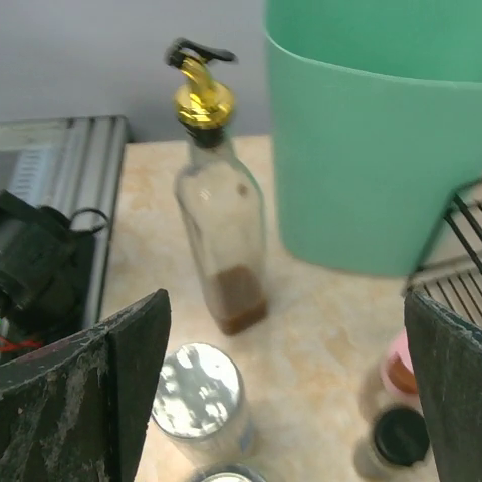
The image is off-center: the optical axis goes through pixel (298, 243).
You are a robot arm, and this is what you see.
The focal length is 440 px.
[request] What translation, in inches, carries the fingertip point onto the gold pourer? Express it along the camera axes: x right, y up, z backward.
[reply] (-1.9, 3.9, -3.8)
